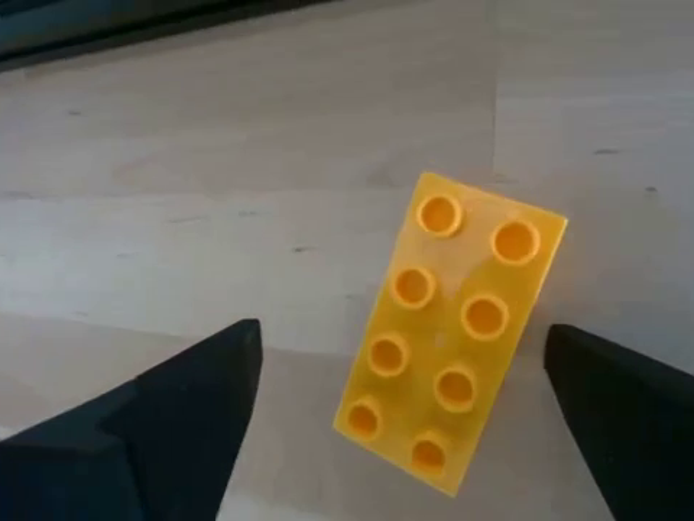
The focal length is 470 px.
Looking through the camera, the yellow eight-stud brick at (460, 348) is about 0.097 m away.
From the viewpoint of this photo, the spot at (417, 267) is 0.099 m away.
The depth at the spot at (622, 198) is 0.101 m.
In this image, the spot at (207, 265) is behind the spot at (534, 64) by roughly 0.042 m.
